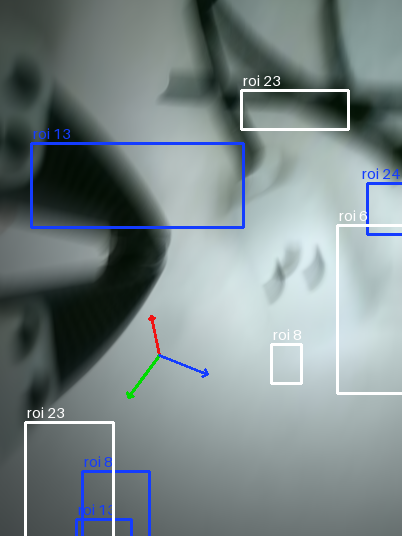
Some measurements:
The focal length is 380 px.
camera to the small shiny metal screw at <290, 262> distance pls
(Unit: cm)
Relative to the camera, the small shiny metal screw at <290, 262> sits at a depth of 11.9 cm.
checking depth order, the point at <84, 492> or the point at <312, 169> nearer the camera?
Between the point at <84, 492> and the point at <312, 169>, the one that comes first in depth is the point at <312, 169>.
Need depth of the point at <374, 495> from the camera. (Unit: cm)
In this image, the depth of the point at <374, 495> is roughly 12.9 cm.
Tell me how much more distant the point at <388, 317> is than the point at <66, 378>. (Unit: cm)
How much farther the point at <388, 317> is than the point at <66, 378> from the camera: 4.6 cm.
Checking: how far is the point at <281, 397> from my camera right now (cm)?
From the viewpoint of this photo, the point at <281, 397> is 14.0 cm away.
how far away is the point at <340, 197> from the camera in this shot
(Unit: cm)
The camera depth at the point at <340, 197> is 13.4 cm.
